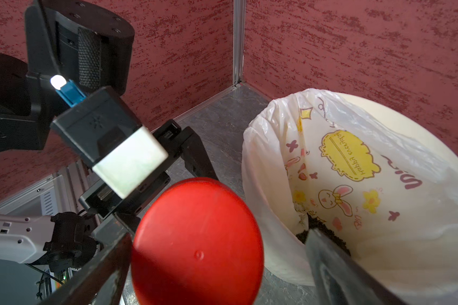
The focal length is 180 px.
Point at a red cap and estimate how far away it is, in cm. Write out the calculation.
Position in the image: (198, 255)
Edge pixels: (134, 241), (261, 240)
Span in pixels = √((261 − 134)² + (241 − 240)²) = 127 px
Physical span ≈ 6.1 cm
Distance = focal length × physical span / span in pixels = 180 × 6.1 / 127 = 8.6 cm
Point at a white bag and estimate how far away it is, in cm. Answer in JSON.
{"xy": [326, 164], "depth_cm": 34.0}
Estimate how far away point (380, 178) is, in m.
0.296
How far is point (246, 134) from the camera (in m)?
0.263
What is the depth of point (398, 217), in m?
0.274
